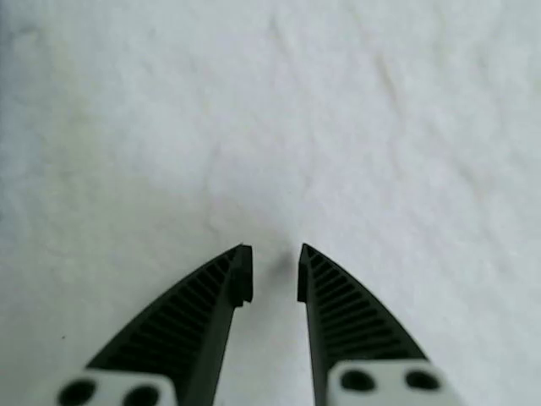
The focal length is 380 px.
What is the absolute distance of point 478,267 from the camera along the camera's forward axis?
14.0cm

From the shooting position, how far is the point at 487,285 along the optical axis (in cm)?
13.9

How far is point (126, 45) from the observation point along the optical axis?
0.471 feet

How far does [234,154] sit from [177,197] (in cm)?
2.7

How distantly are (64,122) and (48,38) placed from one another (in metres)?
0.032

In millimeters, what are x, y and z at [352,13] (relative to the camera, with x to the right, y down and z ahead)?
(29, -67, 136)

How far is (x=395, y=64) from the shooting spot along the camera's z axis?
13.8cm

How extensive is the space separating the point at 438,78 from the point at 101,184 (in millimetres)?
129

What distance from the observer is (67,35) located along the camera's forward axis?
0.473 ft

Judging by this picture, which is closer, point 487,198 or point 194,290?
point 194,290

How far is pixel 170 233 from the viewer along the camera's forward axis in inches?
5.73

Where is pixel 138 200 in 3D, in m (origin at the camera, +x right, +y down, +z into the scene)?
(-0.050, -0.001, 0.146)

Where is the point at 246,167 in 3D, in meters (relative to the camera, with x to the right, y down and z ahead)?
(-0.009, -0.013, 0.143)

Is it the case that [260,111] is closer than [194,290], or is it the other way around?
[194,290]

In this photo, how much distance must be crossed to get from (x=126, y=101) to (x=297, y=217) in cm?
7.8

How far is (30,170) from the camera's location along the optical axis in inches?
5.72

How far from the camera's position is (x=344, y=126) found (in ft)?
0.462

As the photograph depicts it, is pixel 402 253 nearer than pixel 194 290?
No

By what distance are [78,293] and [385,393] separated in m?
0.122

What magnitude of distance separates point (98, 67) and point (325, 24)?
86 millimetres

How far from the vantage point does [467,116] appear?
0.443 feet
